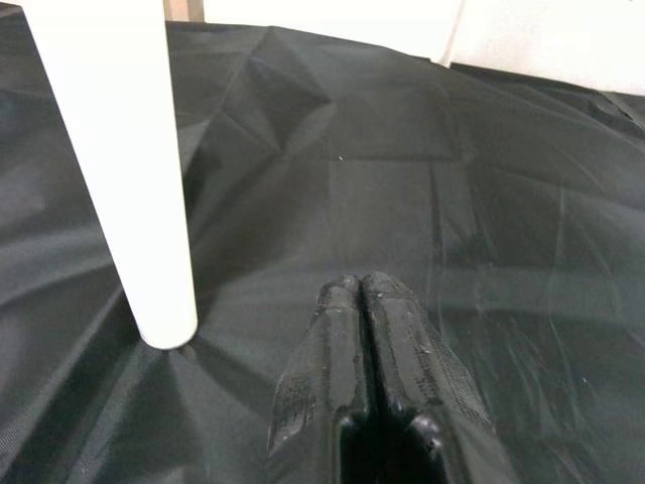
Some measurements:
(1) What's the camera's distance to point (x=513, y=252) in cm?
Solution: Roughly 26.1 cm from the viewpoint.
(2) how far away is point (x=377, y=288) from the camera in this shot
[cm]
Solution: 8.4 cm.
(3) How far does point (x=387, y=196) sit from point (x=579, y=402) in cm?
Solution: Straight line: 15.9 cm.
(4) What is the distance between the camera and point (x=309, y=276) in cm?
Solution: Close to 21.8 cm.
